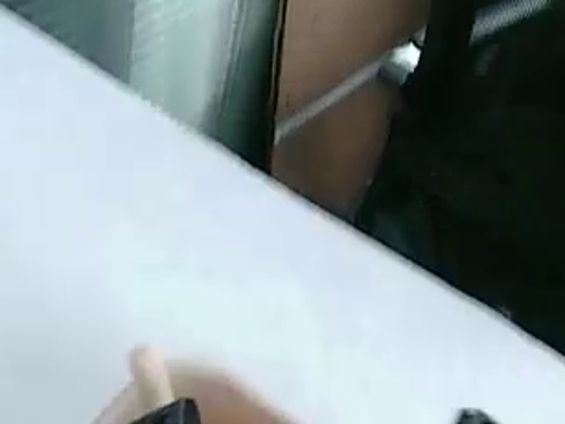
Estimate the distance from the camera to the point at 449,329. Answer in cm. about 42.7 cm
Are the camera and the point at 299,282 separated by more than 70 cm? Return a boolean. false
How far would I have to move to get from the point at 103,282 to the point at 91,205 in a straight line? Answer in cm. about 5.3 cm
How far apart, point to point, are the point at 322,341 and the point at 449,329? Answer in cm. about 7.1 cm
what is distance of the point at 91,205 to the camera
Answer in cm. about 43.4 cm
